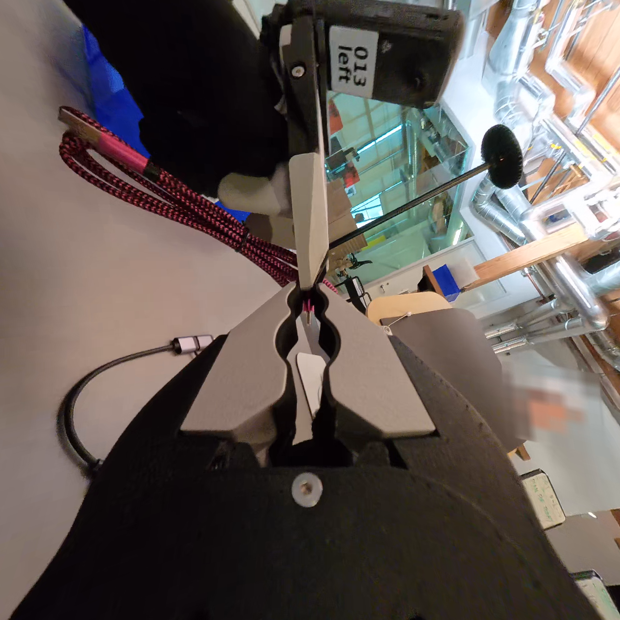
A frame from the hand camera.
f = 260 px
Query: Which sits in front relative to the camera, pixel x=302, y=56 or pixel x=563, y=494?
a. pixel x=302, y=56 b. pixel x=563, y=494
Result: a
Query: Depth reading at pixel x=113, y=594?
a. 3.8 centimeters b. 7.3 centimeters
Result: a
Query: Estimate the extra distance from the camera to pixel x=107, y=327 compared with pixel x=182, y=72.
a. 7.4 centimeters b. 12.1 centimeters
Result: a
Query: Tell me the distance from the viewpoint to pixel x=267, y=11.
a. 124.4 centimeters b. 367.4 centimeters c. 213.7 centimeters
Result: b
